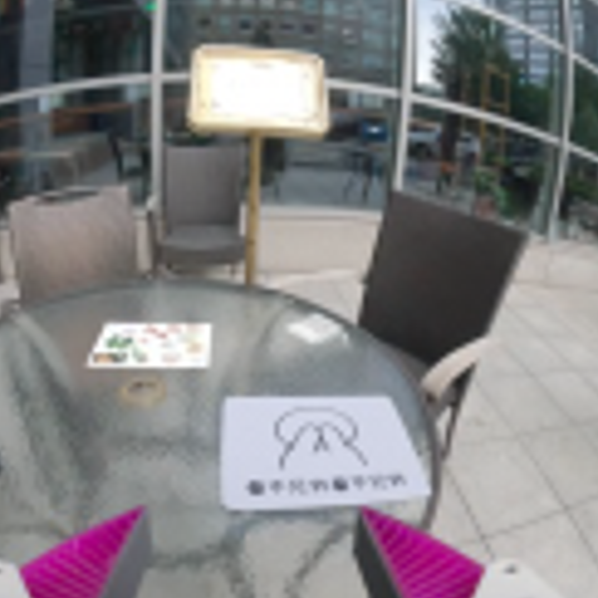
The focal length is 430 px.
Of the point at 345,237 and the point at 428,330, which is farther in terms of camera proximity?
the point at 345,237

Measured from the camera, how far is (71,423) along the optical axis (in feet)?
1.761

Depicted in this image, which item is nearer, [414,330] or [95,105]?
[414,330]

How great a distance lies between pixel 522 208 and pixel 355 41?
2.102 m

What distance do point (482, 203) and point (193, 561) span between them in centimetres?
373.0

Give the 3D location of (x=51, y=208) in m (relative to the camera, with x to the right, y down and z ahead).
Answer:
(-0.899, -0.363, 1.378)

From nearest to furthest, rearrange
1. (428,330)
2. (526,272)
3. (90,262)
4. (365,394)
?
(365,394) → (428,330) → (90,262) → (526,272)

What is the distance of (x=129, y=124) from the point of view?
274.5 centimetres

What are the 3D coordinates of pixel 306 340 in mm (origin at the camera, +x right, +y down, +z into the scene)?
(15, 78, 819)

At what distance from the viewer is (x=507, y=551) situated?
3.845ft

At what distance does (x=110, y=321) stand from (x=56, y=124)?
266.9cm

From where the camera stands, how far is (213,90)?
3.923ft

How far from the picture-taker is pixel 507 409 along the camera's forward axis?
194.4 centimetres

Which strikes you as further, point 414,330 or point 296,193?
point 296,193

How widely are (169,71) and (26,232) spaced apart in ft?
5.961

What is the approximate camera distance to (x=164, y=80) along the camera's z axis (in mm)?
2538

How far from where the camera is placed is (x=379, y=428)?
23.69 inches

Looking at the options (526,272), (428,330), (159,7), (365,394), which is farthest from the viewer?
(526,272)

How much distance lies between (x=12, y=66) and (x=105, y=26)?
0.787m

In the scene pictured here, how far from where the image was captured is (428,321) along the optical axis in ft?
4.544

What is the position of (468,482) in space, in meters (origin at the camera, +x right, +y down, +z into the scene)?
(0.687, 0.694, 1.483)

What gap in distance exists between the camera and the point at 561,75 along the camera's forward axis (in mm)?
2913

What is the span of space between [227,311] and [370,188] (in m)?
2.652
